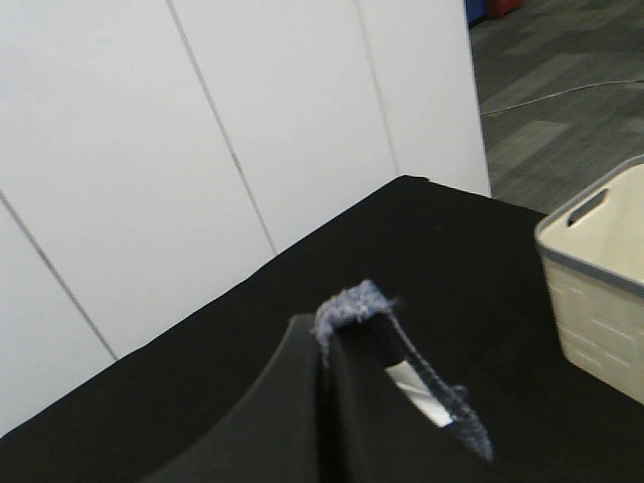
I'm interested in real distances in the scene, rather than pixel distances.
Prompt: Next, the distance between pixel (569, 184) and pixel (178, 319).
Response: approx 208.0 centimeters

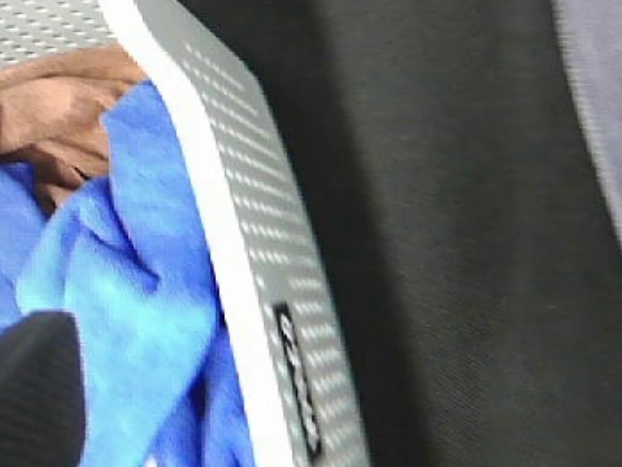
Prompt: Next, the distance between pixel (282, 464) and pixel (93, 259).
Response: approx 12.5 centimeters

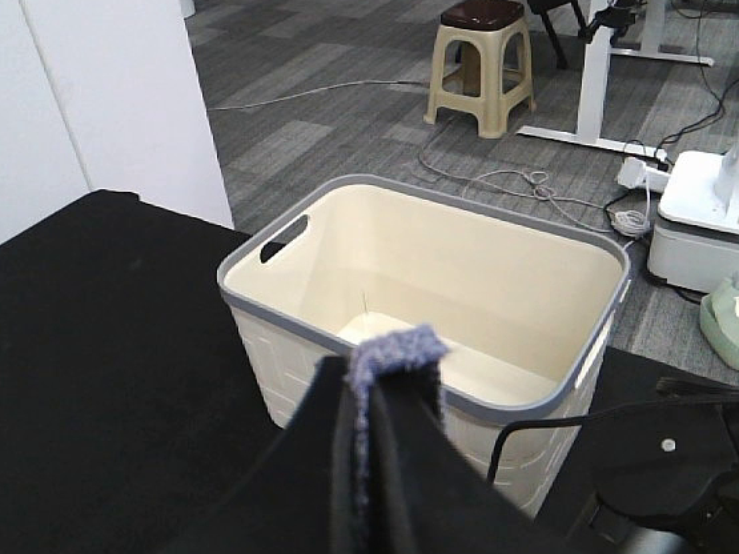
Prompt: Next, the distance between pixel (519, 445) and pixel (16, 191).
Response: approx 100.5 centimeters

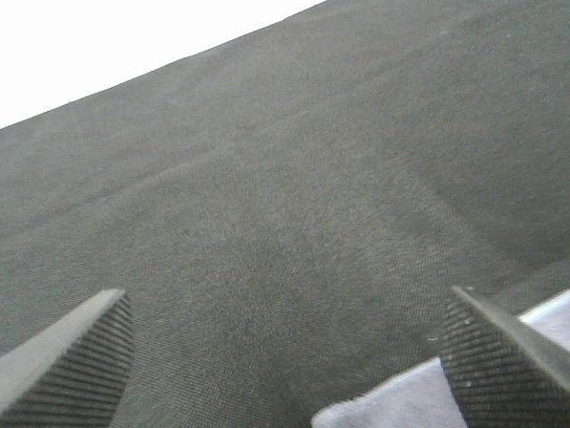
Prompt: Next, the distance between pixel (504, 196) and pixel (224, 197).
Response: approx 23.1 centimeters

